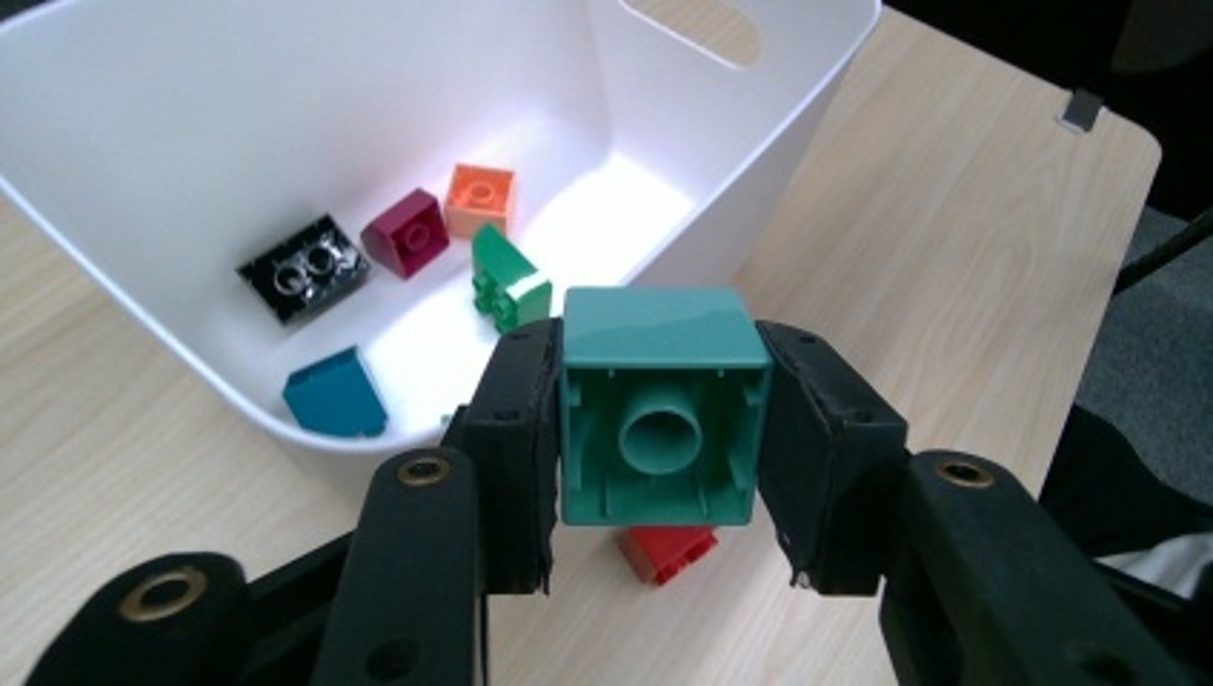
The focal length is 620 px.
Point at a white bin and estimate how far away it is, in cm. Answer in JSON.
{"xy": [213, 121], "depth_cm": 23.0}
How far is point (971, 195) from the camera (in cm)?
39.7
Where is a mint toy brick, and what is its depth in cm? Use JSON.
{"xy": [668, 361], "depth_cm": 7.9}
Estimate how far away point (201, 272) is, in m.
0.25
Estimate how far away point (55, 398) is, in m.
0.27
